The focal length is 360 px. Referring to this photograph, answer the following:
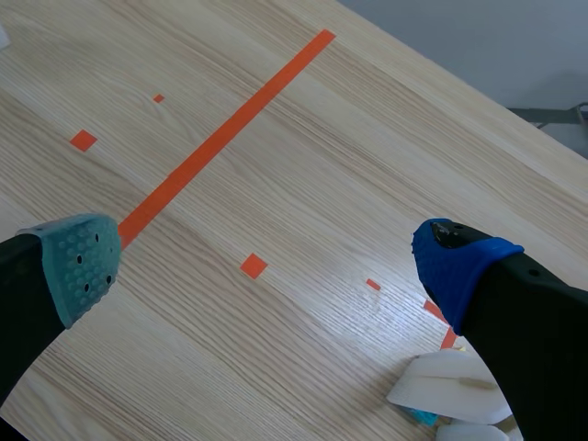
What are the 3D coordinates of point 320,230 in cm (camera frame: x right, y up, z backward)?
(2.1, -1.2, -37.6)

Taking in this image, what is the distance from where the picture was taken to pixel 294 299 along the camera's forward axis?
344 mm

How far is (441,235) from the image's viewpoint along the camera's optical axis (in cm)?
9.8

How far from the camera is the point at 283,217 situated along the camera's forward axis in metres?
0.37

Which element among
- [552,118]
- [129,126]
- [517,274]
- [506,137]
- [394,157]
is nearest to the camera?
[517,274]

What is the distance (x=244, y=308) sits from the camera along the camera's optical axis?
33.1cm

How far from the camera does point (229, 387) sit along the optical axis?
304mm

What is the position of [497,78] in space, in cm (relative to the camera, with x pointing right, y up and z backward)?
(73.1, 51.9, -131.5)

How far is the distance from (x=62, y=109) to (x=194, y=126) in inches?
5.28

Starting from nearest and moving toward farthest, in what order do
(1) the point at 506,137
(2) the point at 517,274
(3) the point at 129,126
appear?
(2) the point at 517,274 → (3) the point at 129,126 → (1) the point at 506,137

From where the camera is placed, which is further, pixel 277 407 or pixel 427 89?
pixel 427 89

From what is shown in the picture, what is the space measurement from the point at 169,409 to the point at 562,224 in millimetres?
484

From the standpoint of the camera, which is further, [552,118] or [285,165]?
[552,118]

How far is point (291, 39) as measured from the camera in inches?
18.60

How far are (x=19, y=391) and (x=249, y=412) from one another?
0.585 ft

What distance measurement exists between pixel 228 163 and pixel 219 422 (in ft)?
0.80

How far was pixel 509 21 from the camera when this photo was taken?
1.08 metres

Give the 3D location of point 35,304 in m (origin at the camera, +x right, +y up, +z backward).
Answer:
(-0.063, -0.020, -0.084)

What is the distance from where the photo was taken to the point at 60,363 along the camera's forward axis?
0.938ft

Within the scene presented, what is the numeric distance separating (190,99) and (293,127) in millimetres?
121

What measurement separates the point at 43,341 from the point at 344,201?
331 millimetres

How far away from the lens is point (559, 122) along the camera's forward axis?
5.218 ft
